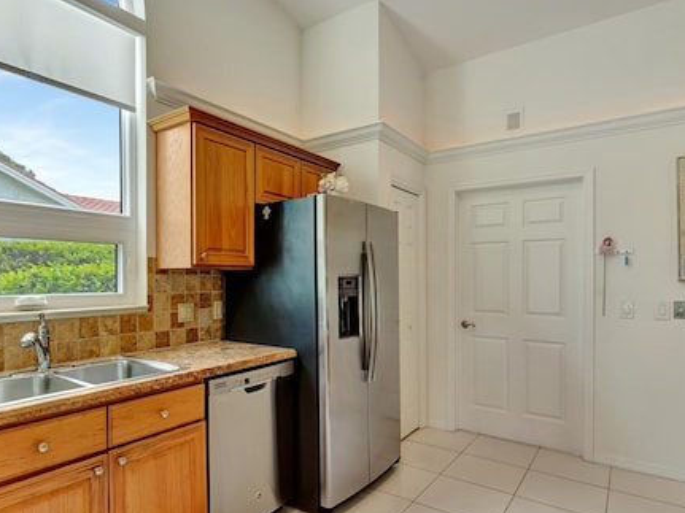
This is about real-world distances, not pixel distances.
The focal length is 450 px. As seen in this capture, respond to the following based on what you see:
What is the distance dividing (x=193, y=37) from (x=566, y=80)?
2832 mm

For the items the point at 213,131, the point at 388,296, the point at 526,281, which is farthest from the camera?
the point at 526,281

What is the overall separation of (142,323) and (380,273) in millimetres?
1529

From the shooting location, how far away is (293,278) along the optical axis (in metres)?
2.59

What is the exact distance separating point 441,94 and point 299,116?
52.5 inches

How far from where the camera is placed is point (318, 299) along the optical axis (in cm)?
249

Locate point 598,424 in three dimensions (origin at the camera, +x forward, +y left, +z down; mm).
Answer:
(3481, -1874, 1258)

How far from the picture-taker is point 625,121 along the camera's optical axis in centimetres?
344

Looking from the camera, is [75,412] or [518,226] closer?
[75,412]

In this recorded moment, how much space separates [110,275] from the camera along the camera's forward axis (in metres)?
2.43

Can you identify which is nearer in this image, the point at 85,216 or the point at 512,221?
the point at 85,216

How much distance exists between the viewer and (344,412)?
8.48ft

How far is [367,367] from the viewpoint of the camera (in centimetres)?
276

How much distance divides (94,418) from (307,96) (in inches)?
123

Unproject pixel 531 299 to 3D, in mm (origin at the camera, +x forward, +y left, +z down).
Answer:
(3801, -1512, 357)

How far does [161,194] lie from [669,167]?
3386 millimetres

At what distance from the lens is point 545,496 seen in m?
2.88

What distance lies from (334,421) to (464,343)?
6.23 feet

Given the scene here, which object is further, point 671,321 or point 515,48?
point 515,48

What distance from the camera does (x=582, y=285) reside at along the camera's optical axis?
141 inches

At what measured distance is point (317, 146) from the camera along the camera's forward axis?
3755 millimetres

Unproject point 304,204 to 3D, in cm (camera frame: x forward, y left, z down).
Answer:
(257, 23, -30)

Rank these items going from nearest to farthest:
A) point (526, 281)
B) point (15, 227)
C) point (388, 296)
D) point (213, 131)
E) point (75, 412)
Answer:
point (75, 412)
point (15, 227)
point (213, 131)
point (388, 296)
point (526, 281)
